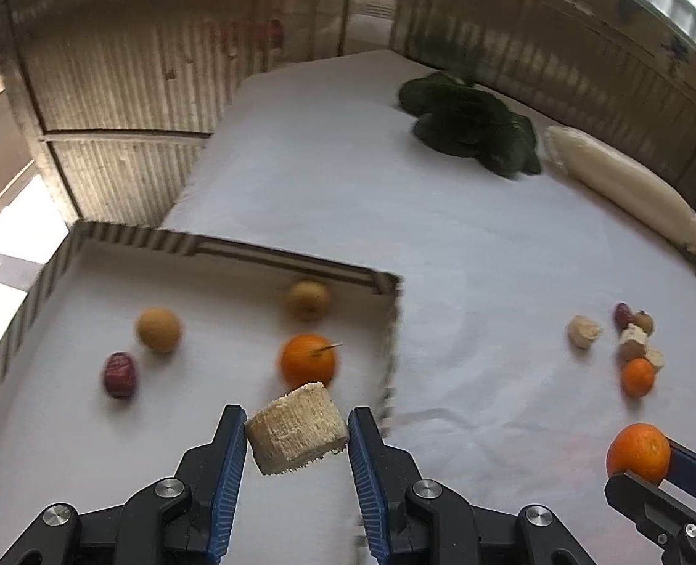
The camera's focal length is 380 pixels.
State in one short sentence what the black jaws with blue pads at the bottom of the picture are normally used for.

They are used for gripping and holding objects.

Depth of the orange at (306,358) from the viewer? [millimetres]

186 mm.

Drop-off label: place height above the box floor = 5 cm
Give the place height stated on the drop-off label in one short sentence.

The place height is 5 cm above the box floor.

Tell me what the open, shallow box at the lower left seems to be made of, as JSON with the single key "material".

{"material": "cardboard"}

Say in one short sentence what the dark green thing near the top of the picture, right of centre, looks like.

It looks like a bunch of dark green leaves.

